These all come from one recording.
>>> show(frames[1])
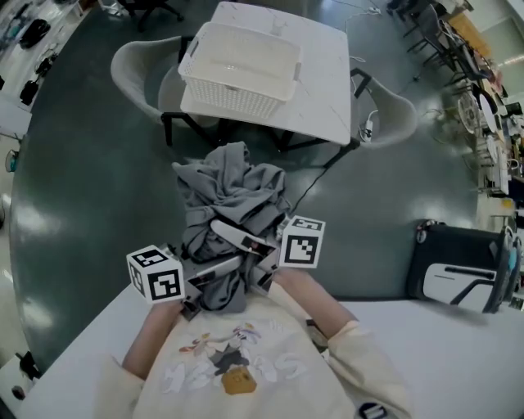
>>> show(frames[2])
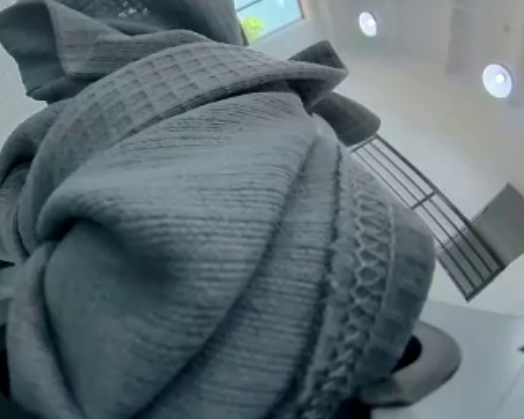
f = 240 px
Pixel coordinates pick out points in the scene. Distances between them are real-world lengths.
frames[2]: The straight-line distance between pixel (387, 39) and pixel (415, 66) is 3 ft.
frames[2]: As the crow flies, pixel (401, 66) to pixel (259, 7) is 11 ft.
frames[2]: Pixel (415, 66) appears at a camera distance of 14 ft.
